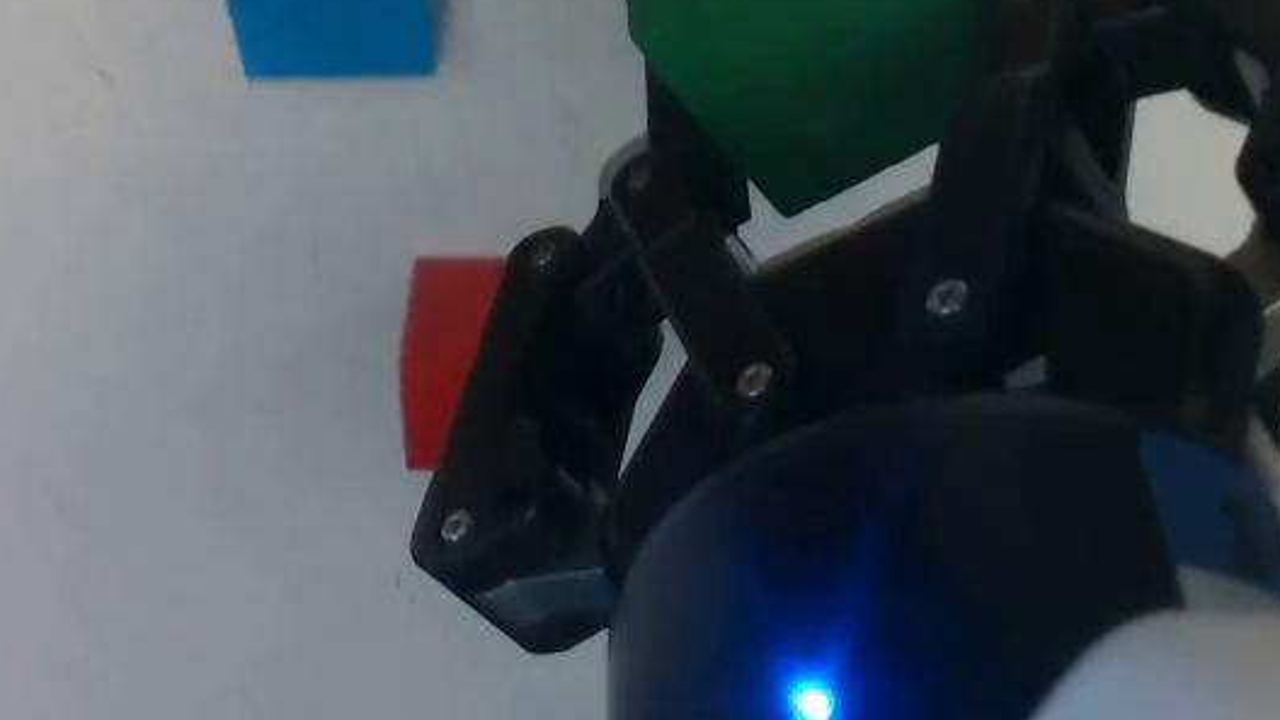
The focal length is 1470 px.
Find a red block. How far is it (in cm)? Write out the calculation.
Pixel: (447, 309)
Endpoints: (405, 436), (462, 258)
Apparent size = sqrt((462 - 405)^2 + (436 - 258)^2) = 187 px
Real size ≈ 6.0 cm
Depth = focal length * real size / apparent size = 1470 * 6.0 / 187 = 47.2 cm
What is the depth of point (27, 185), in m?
0.460
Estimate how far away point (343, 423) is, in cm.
53.0
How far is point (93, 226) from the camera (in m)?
0.471
